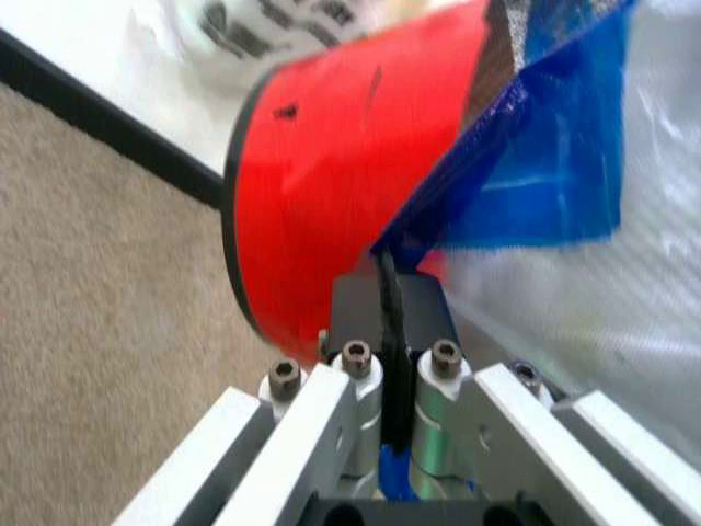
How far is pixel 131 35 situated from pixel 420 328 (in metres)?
0.428

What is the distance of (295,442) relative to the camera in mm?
66

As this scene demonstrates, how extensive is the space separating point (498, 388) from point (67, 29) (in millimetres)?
491

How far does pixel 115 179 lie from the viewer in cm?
45.1

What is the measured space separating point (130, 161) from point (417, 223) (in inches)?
18.88

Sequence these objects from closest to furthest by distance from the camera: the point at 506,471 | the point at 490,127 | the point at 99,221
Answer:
the point at 506,471
the point at 490,127
the point at 99,221

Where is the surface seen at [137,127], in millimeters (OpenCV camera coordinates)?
(-272, -133, 451)

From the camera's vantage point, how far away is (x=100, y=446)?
0.349m

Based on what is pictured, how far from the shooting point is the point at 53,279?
365 millimetres

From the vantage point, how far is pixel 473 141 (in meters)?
0.115

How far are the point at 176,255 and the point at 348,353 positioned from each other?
45.9cm

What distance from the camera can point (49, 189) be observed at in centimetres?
39.0

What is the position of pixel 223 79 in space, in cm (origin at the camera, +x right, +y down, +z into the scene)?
(-14.2, -16.0, 40.2)

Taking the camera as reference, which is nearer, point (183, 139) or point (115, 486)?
point (115, 486)

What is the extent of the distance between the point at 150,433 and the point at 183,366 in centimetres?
7.0

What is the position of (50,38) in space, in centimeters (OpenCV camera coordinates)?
(-32.0, -18.2, 37.5)

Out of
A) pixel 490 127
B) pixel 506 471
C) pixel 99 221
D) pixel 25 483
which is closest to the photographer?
pixel 506 471

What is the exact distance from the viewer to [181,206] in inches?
20.35

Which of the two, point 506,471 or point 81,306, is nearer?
point 506,471

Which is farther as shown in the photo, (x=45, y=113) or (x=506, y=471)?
(x=45, y=113)

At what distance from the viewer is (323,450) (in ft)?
0.229

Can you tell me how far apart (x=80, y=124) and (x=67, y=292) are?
167 millimetres

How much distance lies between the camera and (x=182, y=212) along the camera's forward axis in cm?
51.5
